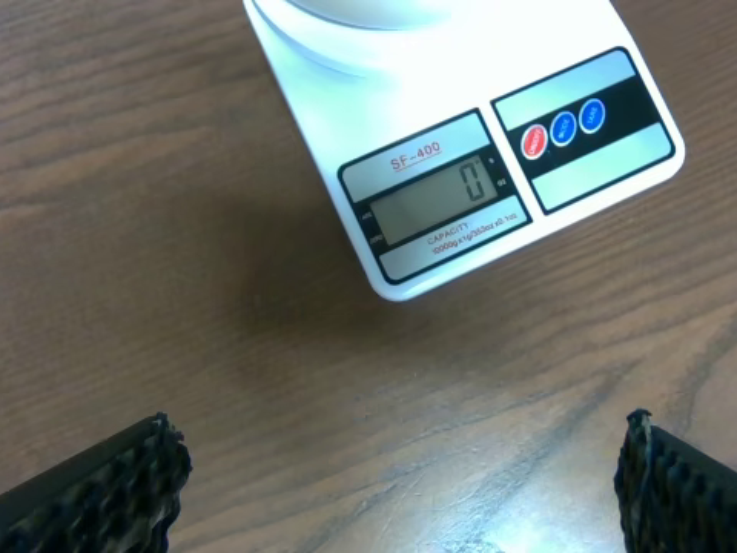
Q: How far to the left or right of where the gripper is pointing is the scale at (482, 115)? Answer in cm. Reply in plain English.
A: The horizontal offset in the image from the tool tip to the scale at (482, 115) is 3.3 cm to the right.
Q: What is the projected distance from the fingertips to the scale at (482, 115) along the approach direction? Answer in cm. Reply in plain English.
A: Measured along the approach axis, the fingertips are short of the scale at (482, 115) by 15.4 cm.
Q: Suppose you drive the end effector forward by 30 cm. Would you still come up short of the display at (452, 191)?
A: Nope
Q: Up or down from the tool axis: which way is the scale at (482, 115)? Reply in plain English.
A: In the end effector's frame, pointing straight at the scale at (482, 115) requires the gripper to move up.
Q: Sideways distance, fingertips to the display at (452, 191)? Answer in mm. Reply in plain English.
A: The sideways correction needed to align the end effector with the display at (452, 191) is 20 mm to the right.
